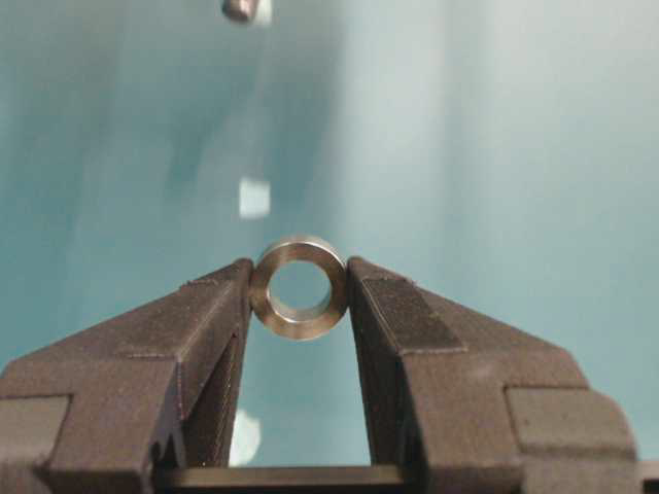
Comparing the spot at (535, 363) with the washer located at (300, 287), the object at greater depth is the washer located at (300, 287).
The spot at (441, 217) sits 24.3 centimeters from the camera.
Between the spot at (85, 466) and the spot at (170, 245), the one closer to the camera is the spot at (85, 466).
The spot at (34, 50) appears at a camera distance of 24.9 centimeters.
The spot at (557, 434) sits 6.7 centimeters from the camera.
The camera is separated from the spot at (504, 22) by 27.6 centimeters.
